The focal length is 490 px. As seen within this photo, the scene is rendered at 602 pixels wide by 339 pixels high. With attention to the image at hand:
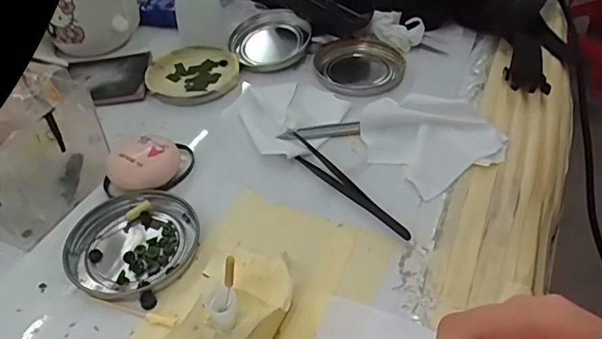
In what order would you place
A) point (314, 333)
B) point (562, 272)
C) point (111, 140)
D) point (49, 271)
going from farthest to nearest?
point (562, 272) > point (111, 140) > point (49, 271) > point (314, 333)

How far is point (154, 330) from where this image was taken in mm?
266

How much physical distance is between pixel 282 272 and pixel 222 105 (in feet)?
0.641

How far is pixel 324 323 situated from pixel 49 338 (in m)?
0.149

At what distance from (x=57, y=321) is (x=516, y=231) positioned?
0.272m

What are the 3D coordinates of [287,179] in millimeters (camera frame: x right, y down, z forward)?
(-9, 7, 346)

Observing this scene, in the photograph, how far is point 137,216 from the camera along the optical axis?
32.1 centimetres

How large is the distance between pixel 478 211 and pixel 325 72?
18.7 centimetres

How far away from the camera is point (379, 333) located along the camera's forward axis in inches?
10.22

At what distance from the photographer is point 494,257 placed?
0.290 meters

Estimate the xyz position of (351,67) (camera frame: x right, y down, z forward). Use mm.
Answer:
(46, -93, 452)

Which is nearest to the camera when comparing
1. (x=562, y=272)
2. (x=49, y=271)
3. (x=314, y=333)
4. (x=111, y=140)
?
(x=314, y=333)

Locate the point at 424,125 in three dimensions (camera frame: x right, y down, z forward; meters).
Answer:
(0.089, -0.032, 0.357)

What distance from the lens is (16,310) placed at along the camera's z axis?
11.06 inches

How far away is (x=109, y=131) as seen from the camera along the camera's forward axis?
1.280 feet

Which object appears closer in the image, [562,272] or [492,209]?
[492,209]

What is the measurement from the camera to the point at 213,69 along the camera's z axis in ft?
1.473

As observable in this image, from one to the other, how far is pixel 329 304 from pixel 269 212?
0.259 feet

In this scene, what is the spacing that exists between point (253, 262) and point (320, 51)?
0.825 ft

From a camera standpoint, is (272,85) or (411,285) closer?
(411,285)

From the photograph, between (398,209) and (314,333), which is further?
(398,209)

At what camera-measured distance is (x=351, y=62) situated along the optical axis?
0.453 meters

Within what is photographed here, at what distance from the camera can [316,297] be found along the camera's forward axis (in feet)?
0.902
